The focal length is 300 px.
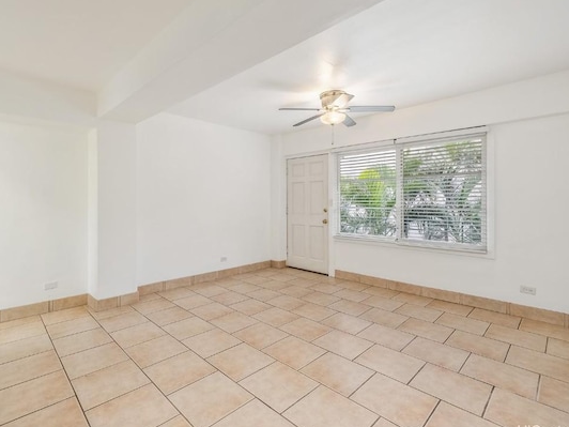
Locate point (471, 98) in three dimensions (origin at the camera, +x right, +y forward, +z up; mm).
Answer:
(2204, 3744, 1366)

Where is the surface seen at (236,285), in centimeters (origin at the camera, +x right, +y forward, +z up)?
(-74, 461, -109)

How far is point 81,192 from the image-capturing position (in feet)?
11.8

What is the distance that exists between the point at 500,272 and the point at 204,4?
13.3 ft

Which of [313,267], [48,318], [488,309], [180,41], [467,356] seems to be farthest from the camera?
[313,267]

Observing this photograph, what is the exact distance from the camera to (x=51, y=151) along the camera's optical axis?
3.34m

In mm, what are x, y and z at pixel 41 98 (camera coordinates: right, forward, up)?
(-2537, 2948, 1193)

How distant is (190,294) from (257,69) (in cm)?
298

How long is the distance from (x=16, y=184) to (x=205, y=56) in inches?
108

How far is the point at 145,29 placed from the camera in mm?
2175

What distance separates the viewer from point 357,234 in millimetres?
4998

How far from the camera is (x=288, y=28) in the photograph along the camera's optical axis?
5.67 feet

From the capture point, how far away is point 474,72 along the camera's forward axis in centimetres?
314

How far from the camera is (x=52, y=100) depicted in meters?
3.02

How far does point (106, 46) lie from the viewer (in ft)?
7.80

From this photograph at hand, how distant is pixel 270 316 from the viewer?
341 cm

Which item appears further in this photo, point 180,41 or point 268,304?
point 268,304

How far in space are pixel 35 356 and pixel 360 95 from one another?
414 cm

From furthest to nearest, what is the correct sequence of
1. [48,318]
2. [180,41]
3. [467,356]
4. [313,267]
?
[313,267], [48,318], [467,356], [180,41]

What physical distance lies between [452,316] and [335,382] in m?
2.03

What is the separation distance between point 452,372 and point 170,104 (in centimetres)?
339

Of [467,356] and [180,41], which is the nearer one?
[180,41]
